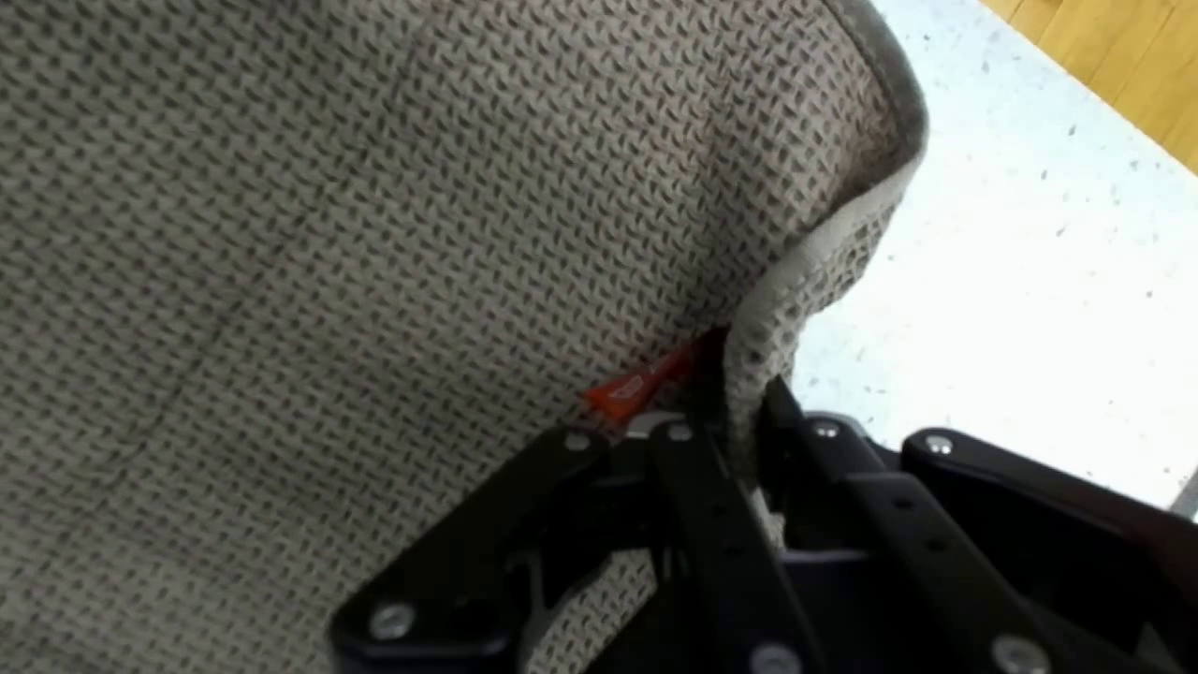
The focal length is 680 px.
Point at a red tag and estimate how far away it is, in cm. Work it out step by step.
Pixel: (621, 396)
Opposite edges: (598, 409), (689, 366)
Span in the image = sqrt((689 - 598)^2 + (409 - 366)^2) = 101 px
Real span: about 2.5 cm
Distance = focal length * real span / span in the image = 680 * 2.5 / 101 = 16.8 cm
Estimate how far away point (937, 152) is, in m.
0.172
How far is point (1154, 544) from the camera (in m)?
0.097
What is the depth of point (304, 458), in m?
0.166
